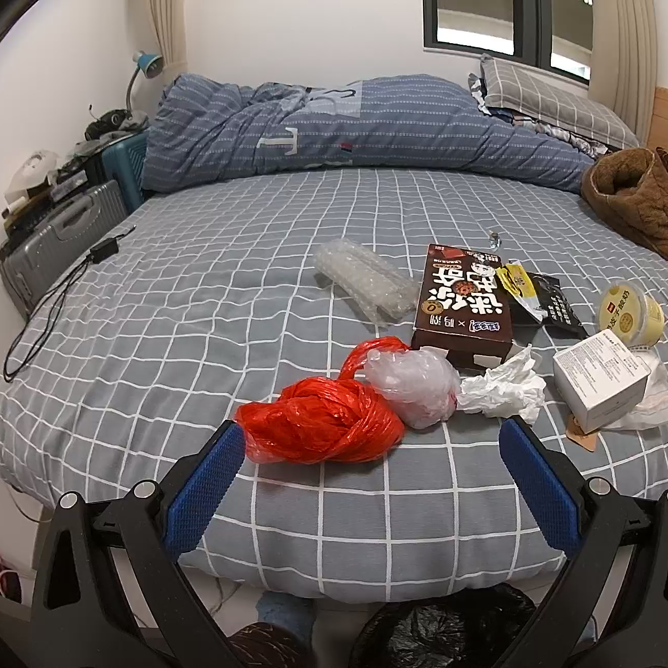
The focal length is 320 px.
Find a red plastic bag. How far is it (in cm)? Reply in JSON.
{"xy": [319, 426], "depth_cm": 18.2}
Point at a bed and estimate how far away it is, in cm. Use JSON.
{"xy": [167, 319], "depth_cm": 33.9}
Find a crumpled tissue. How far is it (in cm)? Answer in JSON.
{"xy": [502, 390], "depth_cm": 22.3}
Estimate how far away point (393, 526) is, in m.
0.193
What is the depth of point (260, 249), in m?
0.469
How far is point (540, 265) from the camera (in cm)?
43.1
